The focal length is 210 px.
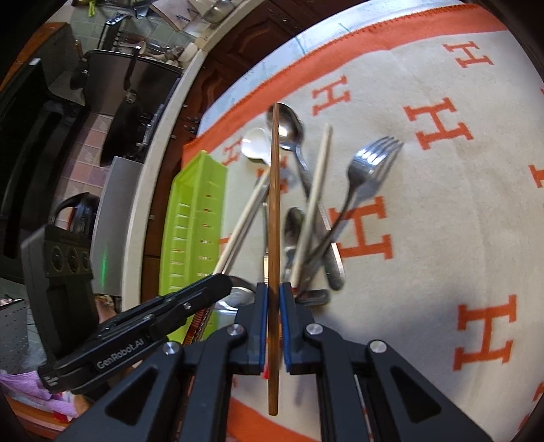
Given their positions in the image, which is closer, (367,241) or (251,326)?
(251,326)

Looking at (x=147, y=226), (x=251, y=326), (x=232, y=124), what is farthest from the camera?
(x=147, y=226)

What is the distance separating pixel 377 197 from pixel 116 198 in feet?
1.739

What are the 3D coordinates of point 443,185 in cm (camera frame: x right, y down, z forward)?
(10.9, -3.1, 9.8)

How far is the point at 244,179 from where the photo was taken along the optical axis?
0.252 metres

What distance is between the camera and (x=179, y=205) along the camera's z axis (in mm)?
327

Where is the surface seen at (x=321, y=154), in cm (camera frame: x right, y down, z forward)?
(4.2, -6.9, 16.9)

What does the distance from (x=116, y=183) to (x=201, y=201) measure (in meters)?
0.345

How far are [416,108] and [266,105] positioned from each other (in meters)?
0.204

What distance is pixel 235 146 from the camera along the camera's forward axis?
28.7 centimetres

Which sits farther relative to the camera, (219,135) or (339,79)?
(219,135)

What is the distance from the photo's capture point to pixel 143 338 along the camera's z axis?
0.268ft

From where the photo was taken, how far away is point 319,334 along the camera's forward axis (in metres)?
0.071

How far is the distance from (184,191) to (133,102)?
0.552 m

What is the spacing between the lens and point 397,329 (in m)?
0.104

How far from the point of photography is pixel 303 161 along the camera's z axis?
7.37 inches

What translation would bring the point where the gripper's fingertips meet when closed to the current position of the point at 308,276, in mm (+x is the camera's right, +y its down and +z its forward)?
(26, -2, 31)

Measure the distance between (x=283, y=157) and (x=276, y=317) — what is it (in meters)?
0.162

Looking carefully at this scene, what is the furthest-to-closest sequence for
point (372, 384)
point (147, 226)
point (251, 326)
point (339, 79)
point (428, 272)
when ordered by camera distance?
point (147, 226)
point (339, 79)
point (428, 272)
point (251, 326)
point (372, 384)

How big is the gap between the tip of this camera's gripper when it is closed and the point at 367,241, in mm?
70

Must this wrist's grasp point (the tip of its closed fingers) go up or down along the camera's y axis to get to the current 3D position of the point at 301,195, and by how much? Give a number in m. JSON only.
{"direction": "up", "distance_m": 0.070}

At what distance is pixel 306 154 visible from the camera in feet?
0.609

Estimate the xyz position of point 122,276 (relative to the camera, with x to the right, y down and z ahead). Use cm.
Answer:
(-35.0, 9.9, 38.4)

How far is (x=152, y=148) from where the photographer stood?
424mm

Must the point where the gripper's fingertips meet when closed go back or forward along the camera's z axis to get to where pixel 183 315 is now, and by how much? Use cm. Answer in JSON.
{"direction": "back", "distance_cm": 2.0}

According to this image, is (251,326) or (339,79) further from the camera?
(339,79)

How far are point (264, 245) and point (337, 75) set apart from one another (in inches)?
8.07
